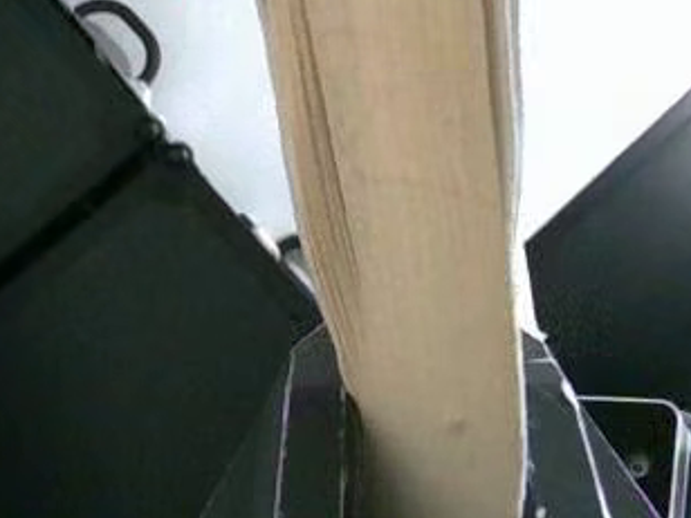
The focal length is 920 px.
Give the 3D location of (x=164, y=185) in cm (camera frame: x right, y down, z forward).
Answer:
(-19.7, -8.2, 98.7)

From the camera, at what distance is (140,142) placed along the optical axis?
0.99m

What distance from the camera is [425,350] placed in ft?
0.24

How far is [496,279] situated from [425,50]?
0.02 meters

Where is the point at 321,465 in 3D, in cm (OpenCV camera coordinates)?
(-0.2, 1.6, 7.4)

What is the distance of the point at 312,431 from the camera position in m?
0.08

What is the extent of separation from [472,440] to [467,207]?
0.02m

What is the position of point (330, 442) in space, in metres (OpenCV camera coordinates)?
(-0.001, 0.015, 0.075)

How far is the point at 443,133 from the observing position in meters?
0.07

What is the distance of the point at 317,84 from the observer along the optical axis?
72 mm

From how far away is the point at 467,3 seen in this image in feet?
0.21

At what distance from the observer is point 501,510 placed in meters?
0.08

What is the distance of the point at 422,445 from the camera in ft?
0.25

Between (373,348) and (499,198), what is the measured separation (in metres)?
0.02

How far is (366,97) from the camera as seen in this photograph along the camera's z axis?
69mm
